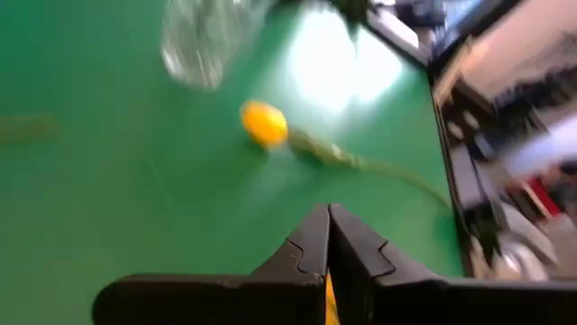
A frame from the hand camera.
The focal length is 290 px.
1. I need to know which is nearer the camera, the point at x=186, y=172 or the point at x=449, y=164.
point at x=186, y=172
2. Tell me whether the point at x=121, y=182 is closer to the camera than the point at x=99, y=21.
yes
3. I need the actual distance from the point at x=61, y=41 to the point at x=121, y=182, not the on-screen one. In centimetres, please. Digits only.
14.8
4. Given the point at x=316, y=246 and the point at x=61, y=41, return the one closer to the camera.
point at x=316, y=246
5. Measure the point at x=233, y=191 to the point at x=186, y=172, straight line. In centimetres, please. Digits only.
4.4
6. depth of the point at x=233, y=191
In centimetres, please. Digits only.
26.7
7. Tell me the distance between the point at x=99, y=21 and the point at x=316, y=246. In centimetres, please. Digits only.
33.6
